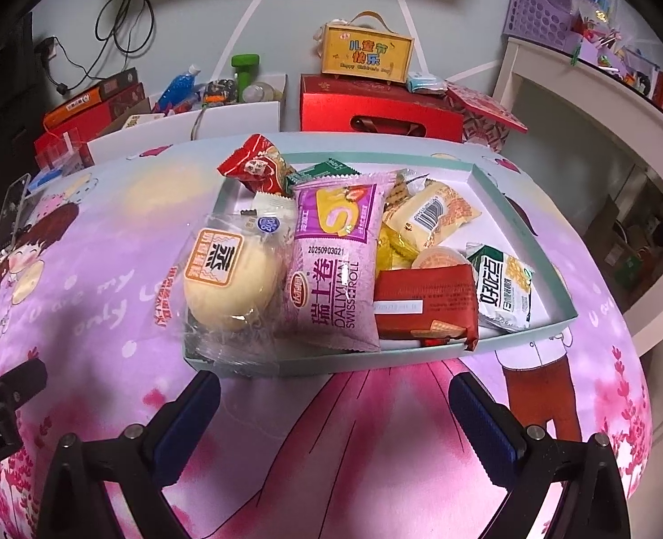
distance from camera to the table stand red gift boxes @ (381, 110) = 45.2 centimetres
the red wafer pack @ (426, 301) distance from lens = 14.8 centimetres
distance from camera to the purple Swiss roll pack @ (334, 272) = 13.9 centimetres
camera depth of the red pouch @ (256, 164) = 21.6 centimetres
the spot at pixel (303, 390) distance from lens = 15.4 centimetres
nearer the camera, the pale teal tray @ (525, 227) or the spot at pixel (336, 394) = the spot at pixel (336, 394)
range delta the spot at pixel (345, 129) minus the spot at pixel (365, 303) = 32.1 centimetres
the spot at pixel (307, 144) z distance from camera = 36.6 centimetres
